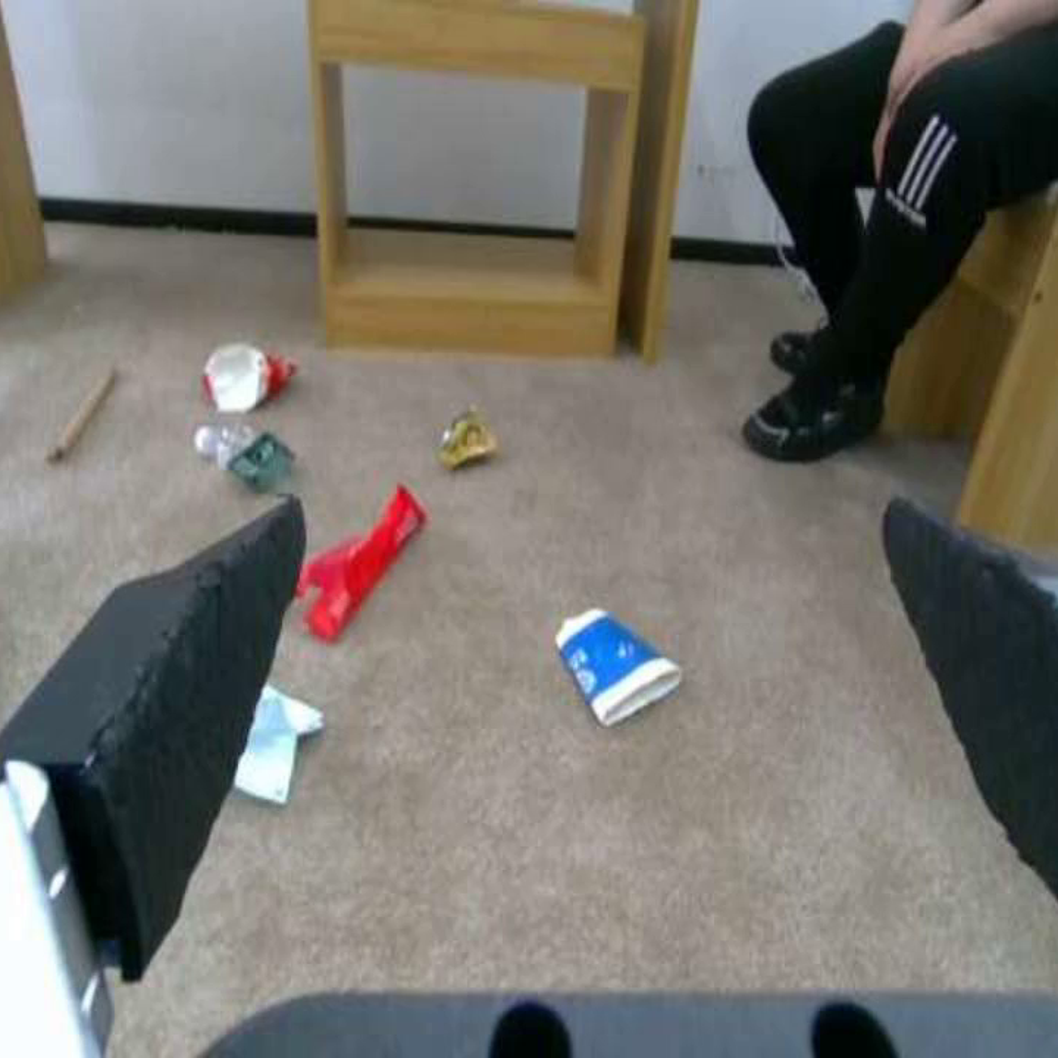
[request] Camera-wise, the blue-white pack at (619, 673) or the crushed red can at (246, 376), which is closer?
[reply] The blue-white pack.
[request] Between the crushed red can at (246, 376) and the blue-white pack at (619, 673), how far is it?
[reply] 74.5 cm.
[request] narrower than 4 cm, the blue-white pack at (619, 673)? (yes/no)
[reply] No.
